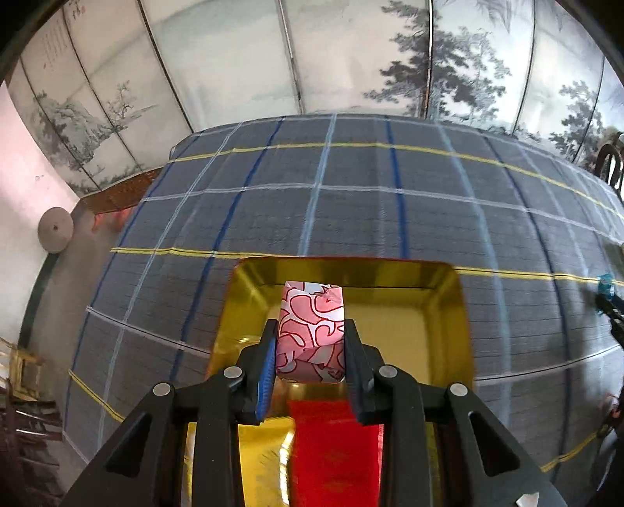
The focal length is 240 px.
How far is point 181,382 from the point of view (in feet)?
0.60

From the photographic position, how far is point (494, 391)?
0.461ft

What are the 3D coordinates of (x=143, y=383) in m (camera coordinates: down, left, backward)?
(0.124, 0.175, -0.183)

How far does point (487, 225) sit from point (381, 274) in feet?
0.56

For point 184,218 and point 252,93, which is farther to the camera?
point 252,93

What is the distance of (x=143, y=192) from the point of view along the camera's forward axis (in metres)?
1.23

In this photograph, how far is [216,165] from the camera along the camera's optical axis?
36.1 cm

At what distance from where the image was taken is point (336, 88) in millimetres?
718

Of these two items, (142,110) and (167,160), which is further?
(167,160)

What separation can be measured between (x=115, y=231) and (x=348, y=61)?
182.4cm

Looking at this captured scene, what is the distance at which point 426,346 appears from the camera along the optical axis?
0.18 m

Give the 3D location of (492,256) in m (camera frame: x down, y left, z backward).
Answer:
(-0.009, -0.198, -0.208)

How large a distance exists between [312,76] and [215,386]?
962mm

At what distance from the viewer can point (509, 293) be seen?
0.18 m

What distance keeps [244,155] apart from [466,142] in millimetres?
394

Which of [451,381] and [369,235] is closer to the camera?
[451,381]

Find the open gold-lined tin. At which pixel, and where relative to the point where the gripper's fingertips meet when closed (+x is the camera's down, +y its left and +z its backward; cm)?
(449, 312), offset (0.3, -11.1, -3.7)

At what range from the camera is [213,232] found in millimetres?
275
